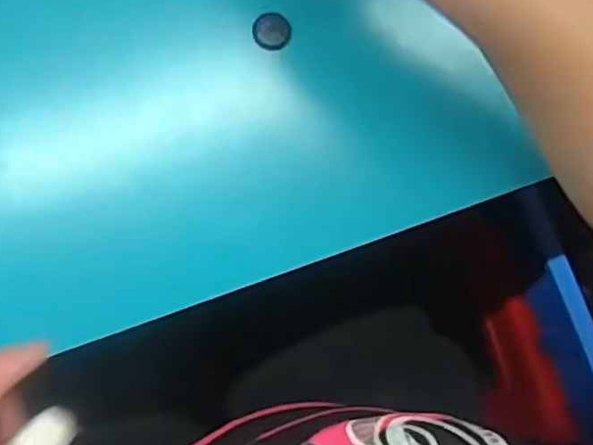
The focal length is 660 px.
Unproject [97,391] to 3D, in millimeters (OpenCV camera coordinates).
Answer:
(-165, 139, 518)

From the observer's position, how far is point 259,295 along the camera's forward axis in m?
0.562

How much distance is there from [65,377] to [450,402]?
1.005 feet

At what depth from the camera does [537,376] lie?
671mm

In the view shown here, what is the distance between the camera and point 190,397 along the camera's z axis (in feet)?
1.802

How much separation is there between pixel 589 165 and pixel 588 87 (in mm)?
37

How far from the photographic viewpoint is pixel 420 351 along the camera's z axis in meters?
0.538

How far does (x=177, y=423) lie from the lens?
1.785ft

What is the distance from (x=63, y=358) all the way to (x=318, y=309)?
8.60 inches

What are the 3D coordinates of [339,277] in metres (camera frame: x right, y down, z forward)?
(0.034, 0.050, 0.587)

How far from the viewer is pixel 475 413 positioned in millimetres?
541

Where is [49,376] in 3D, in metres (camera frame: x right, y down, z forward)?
(-0.197, 0.123, 0.498)

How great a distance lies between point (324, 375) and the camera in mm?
560

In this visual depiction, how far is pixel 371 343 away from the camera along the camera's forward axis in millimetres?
553

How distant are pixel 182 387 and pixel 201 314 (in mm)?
64

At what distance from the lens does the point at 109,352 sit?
525 millimetres
